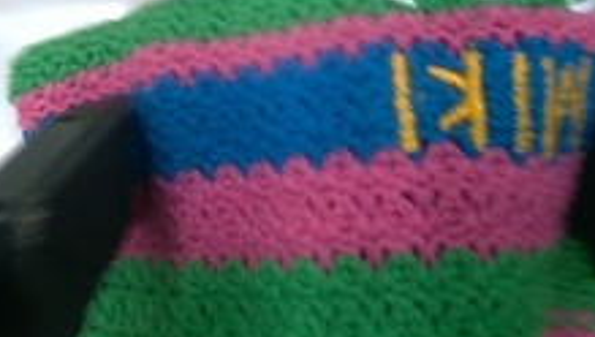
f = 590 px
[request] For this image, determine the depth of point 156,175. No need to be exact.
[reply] Around 9 cm.
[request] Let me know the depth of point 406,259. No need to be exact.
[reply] Around 8 cm.
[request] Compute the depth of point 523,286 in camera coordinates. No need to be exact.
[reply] Around 8 cm.
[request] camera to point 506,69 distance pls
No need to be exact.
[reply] Around 8 cm.
